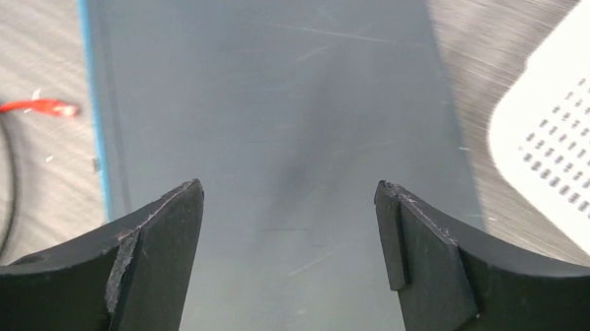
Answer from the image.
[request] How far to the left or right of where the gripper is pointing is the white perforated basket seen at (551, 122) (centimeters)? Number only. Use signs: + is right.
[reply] 21.5
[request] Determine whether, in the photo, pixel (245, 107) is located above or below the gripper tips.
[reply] above
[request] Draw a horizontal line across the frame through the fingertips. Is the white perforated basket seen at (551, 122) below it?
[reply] no
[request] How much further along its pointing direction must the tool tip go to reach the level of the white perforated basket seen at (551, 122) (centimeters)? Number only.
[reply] 14.0
